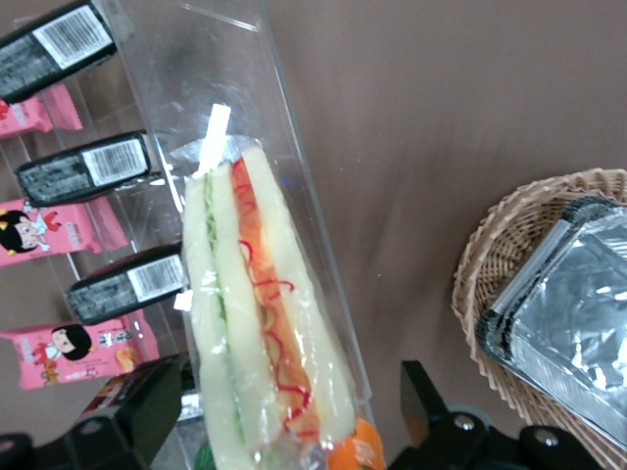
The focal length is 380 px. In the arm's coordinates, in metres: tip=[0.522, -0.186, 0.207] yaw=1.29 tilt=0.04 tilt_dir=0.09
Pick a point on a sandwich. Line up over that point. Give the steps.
Sandwich: at (257, 324)
Spot straight below the gripper: (294, 365)
Error right in the picture ≈ -0.012 m
Error up in the picture ≈ 0.021 m
Picture right, in the arm's axes = (cos(yaw), sin(yaw)) = (cos(1.29), sin(1.29)) = (0.277, 0.961)
Picture up, in the arm's axes = (-sin(yaw), cos(yaw)) = (-0.961, 0.277)
Move = error right × picture right + error up × picture up = -0.012 × (0.277, 0.961) + 0.021 × (-0.961, 0.277) = (-0.024, -0.006) m
New position = tip + move = (0.522, -0.186) + (-0.024, -0.006) = (0.498, -0.192) m
Distance to move = √((-0.024)² + (-0.006)²) = 0.025 m
Lined up already (within 0.02 m)? 0.025 ≥ 0.02, so no
